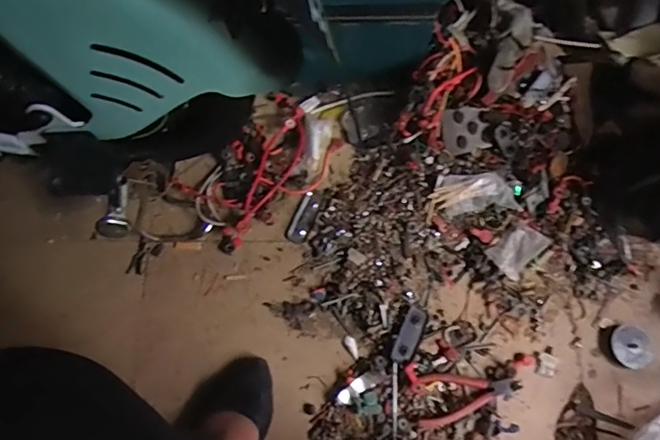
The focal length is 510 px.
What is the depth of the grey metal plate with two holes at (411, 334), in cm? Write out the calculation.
Edges: (420, 308), (397, 363)
Physical size ~ 8.0 cm
Apparent size = sqrt((420 - 397)**2 + (363 - 308)**2) = 60 px
Distance = focal length * physical size / apparent size = 510 * 8.0 / 60 = 68.0 cm
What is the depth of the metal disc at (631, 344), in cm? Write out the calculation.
Edges: (632, 325), (632, 369)
Physical size ~ 6.0 cm
Apparent size = 369 - 325 = 44 px
Distance = focal length * physical size / apparent size = 510 * 6.0 / 44 = 69.5 cm
